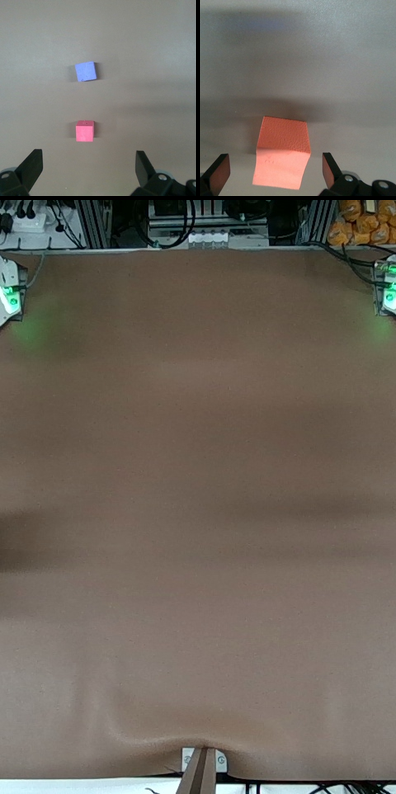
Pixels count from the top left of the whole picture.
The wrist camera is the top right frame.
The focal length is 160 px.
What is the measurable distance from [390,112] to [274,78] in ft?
0.55

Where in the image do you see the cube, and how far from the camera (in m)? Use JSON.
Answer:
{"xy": [283, 153], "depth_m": 0.166}

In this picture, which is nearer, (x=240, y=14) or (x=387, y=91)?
(x=240, y=14)

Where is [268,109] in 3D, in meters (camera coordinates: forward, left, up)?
(0.218, 0.041, -0.016)

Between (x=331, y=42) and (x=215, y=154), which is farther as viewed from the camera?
(x=215, y=154)

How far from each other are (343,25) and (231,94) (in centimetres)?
16.1

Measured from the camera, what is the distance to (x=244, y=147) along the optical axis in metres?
0.24

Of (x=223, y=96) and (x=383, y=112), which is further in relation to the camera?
(x=383, y=112)

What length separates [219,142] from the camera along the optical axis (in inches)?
9.41

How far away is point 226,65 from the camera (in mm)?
188

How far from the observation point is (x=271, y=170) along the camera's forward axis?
0.18 meters

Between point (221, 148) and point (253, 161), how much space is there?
58mm

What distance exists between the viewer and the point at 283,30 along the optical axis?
17.5 cm

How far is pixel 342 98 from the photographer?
0.710ft

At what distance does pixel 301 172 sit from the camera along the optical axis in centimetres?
17.9

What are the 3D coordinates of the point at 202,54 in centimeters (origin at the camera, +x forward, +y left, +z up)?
(18.0, 11.5, 5.2)

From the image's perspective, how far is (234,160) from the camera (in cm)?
25.6

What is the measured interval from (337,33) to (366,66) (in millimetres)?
55
